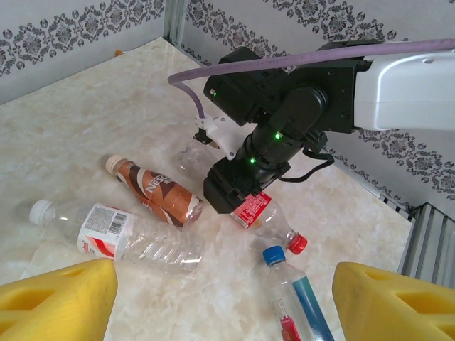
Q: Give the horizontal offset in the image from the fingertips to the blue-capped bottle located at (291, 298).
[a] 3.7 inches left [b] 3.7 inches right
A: b
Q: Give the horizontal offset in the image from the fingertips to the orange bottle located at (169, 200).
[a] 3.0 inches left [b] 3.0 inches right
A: a
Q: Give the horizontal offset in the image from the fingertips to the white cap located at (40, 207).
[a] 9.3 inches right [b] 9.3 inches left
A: b
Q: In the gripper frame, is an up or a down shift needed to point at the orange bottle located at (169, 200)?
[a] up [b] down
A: b
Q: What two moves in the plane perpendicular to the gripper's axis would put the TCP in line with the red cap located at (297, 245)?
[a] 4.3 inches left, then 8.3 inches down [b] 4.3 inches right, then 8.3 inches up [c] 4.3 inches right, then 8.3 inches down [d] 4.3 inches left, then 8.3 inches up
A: c
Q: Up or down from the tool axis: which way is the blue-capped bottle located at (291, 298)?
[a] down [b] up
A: a
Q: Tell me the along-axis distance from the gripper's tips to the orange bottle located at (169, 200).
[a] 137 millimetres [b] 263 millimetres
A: b
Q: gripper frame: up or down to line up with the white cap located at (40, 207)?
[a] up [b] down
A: b
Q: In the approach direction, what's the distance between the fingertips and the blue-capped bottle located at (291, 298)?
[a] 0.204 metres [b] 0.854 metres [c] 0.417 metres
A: a
